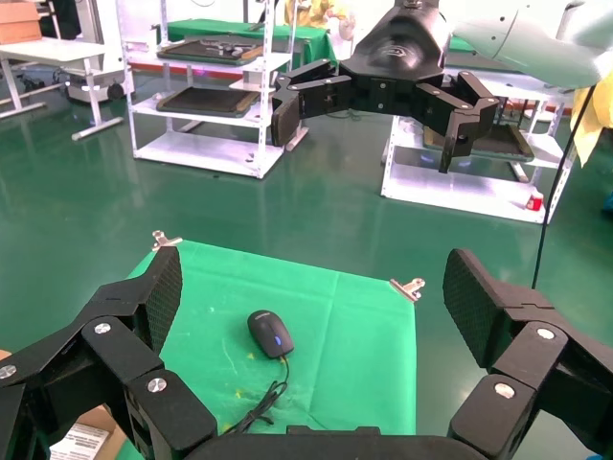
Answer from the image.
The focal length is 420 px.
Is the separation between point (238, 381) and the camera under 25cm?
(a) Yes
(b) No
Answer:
(b) No
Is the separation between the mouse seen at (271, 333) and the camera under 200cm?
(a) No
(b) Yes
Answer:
(b) Yes
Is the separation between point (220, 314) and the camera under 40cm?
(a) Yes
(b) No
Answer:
(b) No
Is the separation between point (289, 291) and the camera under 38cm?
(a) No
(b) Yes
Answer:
(a) No
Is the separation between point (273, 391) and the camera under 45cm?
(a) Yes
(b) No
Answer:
(b) No
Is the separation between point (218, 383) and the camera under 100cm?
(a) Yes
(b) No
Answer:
(a) Yes
